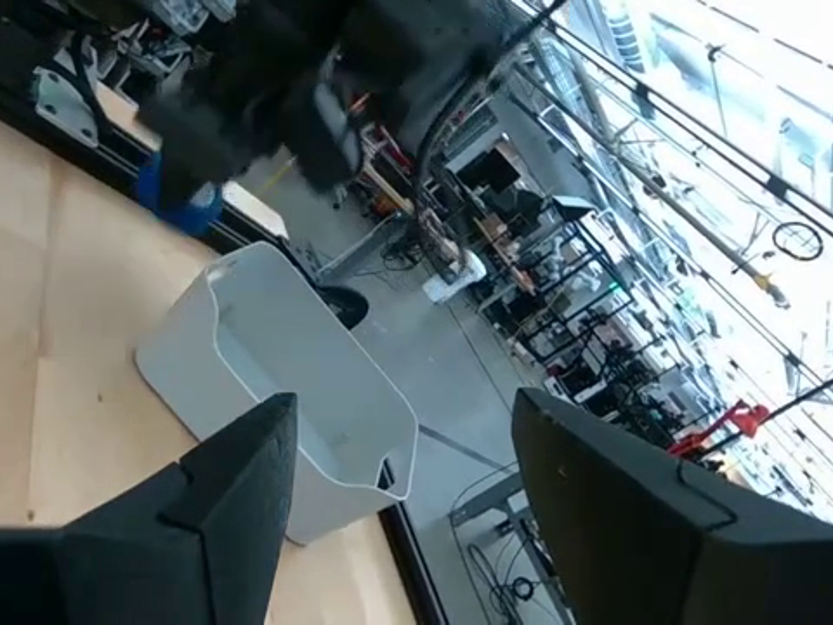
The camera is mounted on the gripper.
- Check whether the white bin seen at (x=249, y=341) lies right of the TCP.
- no
- How deep is the white bin seen at (x=249, y=341) relative to the fingertips, in the gripper's pointing direction, in cm? Use a full sentence.
- Depth-wise, along the approach, the white bin seen at (x=249, y=341) lies in front of the fingers by 33.8 cm.
